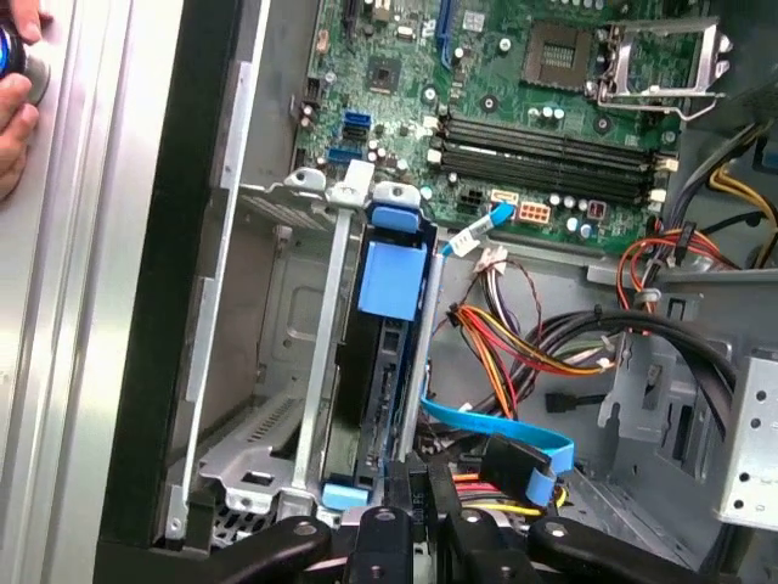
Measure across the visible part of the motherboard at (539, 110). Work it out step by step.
Actual span ≈ 24.4 cm
Edge pixels: (308, 79), (680, 130)
Apparent span = √((680 - 308)² + (130 - 79)²) = 375 px
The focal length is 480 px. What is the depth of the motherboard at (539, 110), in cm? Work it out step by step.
Depth = focal length × actual span / apparent span = 480 × 24.4 / 375 = 31.2 cm
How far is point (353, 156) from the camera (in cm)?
31.1
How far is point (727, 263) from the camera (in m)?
0.269
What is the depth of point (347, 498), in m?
0.176
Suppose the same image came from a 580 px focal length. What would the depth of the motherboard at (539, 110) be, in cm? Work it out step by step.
Depth = focal length × actual span / apparent span = 580 × 24.4 / 375 = 37.7 cm
